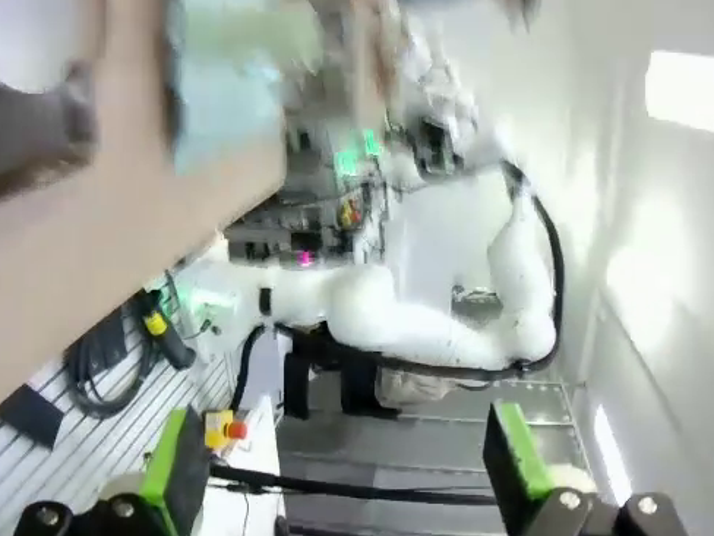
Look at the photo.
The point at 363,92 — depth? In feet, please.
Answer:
7.5 feet
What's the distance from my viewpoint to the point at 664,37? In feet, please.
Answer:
9.0 feet
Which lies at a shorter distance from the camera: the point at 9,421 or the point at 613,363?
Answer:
the point at 9,421
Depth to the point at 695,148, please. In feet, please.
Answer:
8.3 feet
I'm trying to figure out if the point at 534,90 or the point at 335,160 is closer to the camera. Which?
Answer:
the point at 335,160
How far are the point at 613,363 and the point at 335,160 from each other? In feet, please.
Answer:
8.3 feet
